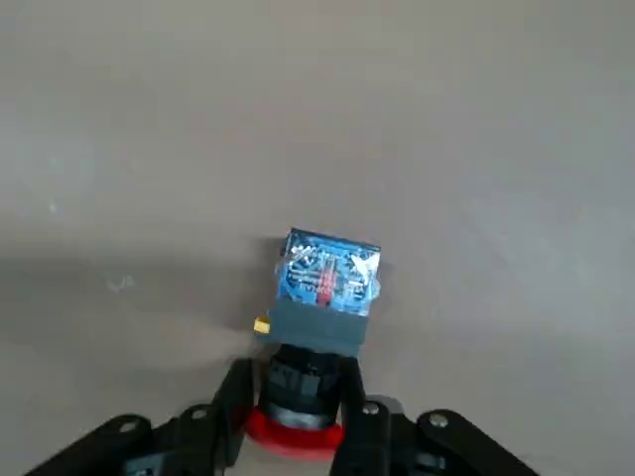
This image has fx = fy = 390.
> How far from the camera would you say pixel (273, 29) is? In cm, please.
roughly 17.1 cm
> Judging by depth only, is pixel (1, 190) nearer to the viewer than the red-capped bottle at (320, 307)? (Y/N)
N
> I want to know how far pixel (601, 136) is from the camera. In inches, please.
roughly 6.8 in
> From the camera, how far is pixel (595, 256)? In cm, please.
roughly 16.9 cm
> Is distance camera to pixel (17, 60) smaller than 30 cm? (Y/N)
Y
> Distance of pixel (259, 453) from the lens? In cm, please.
roughly 15.9 cm
